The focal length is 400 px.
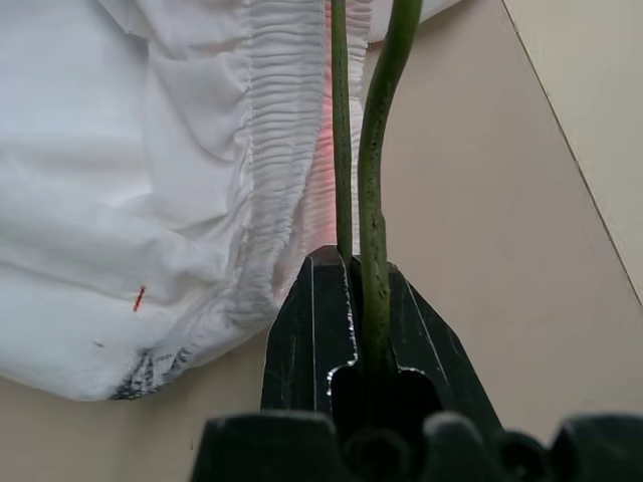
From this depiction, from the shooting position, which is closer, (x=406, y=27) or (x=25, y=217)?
(x=406, y=27)

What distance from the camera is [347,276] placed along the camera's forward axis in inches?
2.86

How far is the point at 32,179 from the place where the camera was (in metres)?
0.129

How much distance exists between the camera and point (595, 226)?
0.219 meters

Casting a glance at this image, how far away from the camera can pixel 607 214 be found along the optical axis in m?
0.227

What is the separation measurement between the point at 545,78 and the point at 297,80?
21.7 centimetres

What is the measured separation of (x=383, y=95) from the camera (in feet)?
0.203

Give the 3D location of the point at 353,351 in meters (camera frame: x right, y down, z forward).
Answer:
(0.005, 0.017, 0.059)

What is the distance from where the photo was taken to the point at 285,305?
7.1cm

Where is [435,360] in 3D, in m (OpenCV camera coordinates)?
(0.018, 0.019, 0.061)

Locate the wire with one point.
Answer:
(374, 202)

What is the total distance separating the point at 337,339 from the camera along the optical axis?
6.1 cm

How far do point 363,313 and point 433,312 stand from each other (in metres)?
0.013

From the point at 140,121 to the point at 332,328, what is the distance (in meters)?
0.119

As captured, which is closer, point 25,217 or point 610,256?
point 25,217

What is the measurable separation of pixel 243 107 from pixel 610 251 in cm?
21.2

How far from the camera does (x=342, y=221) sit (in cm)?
8.4

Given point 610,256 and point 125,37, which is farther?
point 610,256
